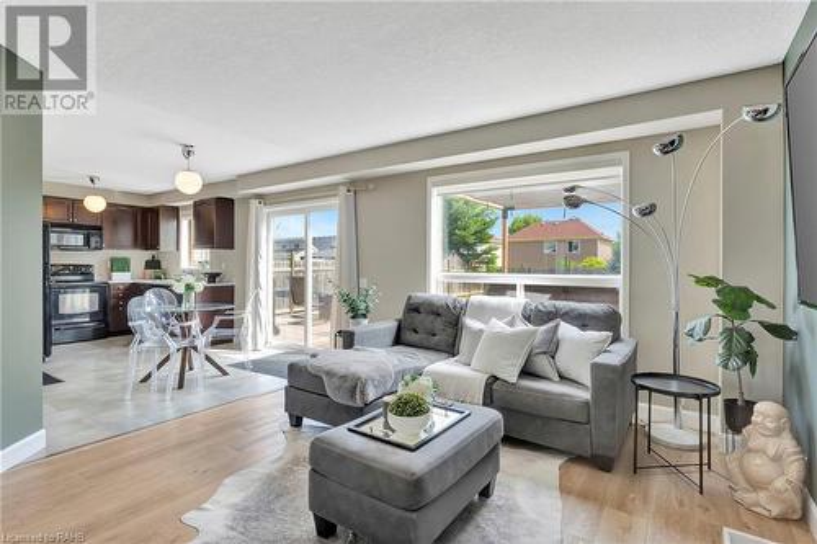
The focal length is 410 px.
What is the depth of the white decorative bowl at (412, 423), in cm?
187.8
